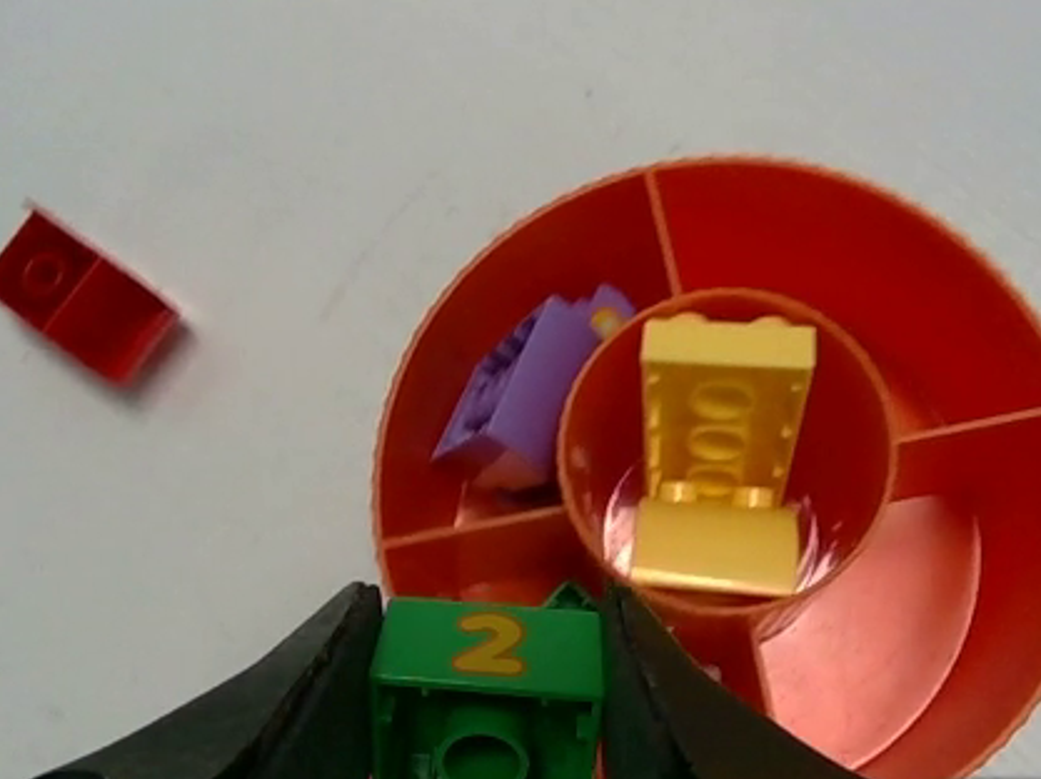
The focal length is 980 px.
Prompt: If a robot cleared objects in order of distance from the camera, farthest first, would the purple brick at [500, 430] be cleared before the small red lego at [46, 275]?
Response: no

Prompt: If a torch held at the camera lights two identical objects, which ends up lit more strongly, the purple brick at [500, 430] or the small red lego at [46, 275]?
Response: the purple brick

Prompt: Where, right or left, would the small red lego at [46, 275] be in a left-right mirrored copy of the picture?
Response: right

Prompt: In pixel coordinates, is x of the purple brick at [500, 430] minus x of the small red lego at [46, 275] negative or positive?
Response: positive

Prompt: With y measured downward from the top of the image, whose center has the higher y number, the purple brick at [500, 430] or the small red lego at [46, 275]?
Response: the purple brick

